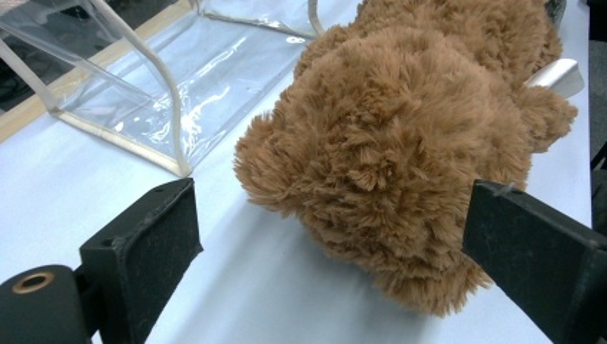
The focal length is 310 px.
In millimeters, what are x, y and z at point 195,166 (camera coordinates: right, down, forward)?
(-96, -5, 275)

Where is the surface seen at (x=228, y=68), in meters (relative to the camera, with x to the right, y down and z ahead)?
(-0.088, -0.121, 0.362)

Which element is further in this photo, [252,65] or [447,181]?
[252,65]

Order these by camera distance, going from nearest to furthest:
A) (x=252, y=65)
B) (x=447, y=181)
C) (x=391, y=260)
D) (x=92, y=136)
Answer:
(x=447, y=181)
(x=391, y=260)
(x=92, y=136)
(x=252, y=65)

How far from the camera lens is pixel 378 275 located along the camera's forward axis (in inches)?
5.96

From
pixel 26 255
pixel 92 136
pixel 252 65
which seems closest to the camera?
pixel 26 255

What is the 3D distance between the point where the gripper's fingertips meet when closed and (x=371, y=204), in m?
0.020

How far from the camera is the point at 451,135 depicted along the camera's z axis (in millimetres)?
115

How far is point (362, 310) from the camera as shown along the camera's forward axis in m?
0.191

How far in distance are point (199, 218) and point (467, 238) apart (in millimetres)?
199

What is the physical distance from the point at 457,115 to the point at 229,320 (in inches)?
6.83

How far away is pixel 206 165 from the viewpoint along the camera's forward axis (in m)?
0.275

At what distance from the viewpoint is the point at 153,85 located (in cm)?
35.6

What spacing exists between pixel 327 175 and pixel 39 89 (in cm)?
27.5

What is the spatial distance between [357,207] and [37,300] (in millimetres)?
99

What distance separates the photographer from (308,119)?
14.4 centimetres

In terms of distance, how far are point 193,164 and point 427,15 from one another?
21.3cm

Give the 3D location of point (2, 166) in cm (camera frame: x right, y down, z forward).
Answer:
(-29.2, -0.5, 29.9)

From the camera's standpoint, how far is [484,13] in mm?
169

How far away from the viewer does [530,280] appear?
71 millimetres

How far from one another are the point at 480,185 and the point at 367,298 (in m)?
0.132

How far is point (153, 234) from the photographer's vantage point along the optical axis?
0.070 m

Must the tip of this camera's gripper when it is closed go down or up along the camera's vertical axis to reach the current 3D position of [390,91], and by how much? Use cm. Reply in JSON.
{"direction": "up", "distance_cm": 3.9}

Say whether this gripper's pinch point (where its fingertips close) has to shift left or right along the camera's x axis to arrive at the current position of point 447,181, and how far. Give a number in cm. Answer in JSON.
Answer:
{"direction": "right", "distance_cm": 4.3}

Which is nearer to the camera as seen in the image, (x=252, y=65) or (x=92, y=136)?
(x=92, y=136)

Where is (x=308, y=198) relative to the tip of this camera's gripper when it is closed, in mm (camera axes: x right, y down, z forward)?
(-7, 5, 29)
